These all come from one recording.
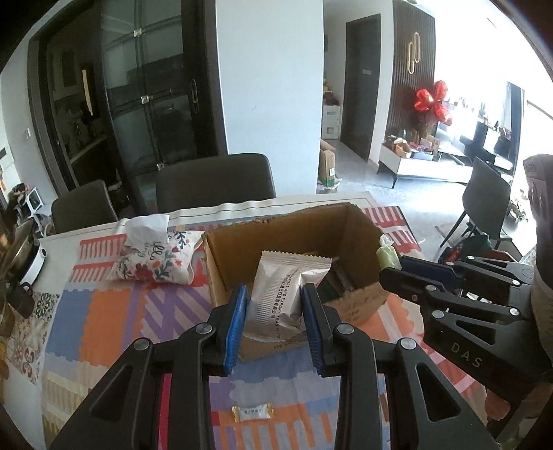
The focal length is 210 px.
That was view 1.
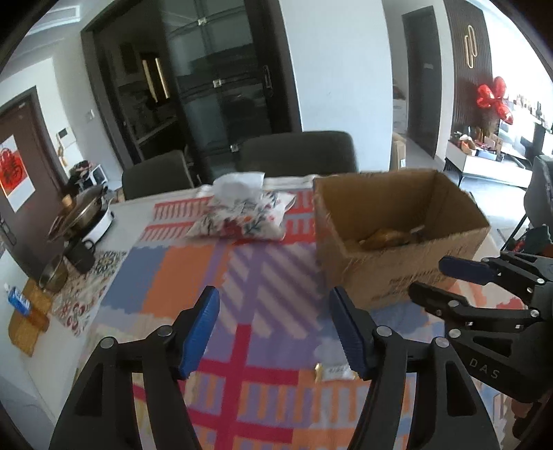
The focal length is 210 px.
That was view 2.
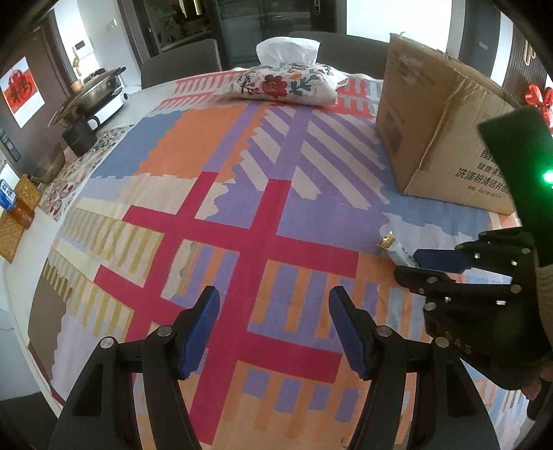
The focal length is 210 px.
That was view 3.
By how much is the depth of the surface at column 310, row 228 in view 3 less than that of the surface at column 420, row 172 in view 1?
173.6cm.
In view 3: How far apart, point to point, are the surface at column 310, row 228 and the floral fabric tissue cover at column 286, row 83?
25.2cm.
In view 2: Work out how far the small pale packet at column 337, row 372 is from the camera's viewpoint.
22.6cm.
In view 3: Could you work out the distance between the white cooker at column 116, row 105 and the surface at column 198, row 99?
36.1cm.
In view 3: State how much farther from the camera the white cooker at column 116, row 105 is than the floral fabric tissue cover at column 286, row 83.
15.9cm.
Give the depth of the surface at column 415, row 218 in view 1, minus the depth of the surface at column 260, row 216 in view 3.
149.2cm.
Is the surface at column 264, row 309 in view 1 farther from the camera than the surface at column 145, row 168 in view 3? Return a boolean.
False
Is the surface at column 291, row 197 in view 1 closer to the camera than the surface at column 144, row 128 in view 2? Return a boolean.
True
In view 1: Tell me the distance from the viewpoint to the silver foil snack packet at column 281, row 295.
11.4cm.
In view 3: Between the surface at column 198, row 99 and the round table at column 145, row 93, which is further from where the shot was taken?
The round table at column 145, row 93.
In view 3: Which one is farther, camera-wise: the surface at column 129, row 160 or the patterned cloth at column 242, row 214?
The surface at column 129, row 160.
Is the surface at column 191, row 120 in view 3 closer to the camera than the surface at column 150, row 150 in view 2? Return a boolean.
True
